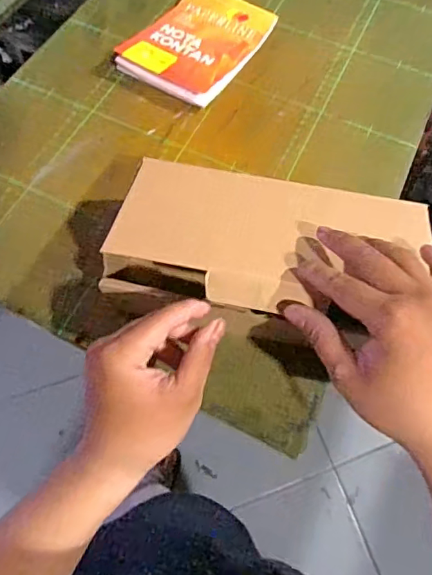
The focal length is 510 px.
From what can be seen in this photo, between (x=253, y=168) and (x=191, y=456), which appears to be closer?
(x=253, y=168)

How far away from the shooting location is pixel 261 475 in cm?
129.9

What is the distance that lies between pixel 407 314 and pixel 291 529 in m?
1.146

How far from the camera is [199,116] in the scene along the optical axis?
0.492m

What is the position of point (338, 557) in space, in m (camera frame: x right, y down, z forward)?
(0.279, 0.603, 1.246)

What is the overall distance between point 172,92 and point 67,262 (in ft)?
0.672

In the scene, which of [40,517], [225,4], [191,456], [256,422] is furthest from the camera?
[191,456]

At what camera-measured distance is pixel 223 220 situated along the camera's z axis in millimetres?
369

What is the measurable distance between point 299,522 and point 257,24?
3.700 ft

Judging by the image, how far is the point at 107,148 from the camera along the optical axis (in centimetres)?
47.2

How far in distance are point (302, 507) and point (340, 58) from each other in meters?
1.077

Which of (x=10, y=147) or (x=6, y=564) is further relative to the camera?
(x=10, y=147)

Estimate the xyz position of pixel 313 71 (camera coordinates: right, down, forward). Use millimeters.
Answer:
(105, -233, 521)

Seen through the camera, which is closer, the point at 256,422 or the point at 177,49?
the point at 256,422

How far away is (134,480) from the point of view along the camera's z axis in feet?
1.014

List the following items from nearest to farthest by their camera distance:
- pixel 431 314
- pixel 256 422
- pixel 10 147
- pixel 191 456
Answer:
pixel 431 314 < pixel 256 422 < pixel 10 147 < pixel 191 456

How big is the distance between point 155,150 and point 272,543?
108.4 cm

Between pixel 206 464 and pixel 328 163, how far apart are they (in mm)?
967

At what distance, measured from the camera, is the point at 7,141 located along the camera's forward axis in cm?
47.4

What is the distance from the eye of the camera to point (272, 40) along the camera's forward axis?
21.03 inches

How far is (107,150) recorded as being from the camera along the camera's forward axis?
0.472 m

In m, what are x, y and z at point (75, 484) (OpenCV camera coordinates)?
(-0.078, 0.108, 0.303)

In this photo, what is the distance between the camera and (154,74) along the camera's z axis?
49.0 cm
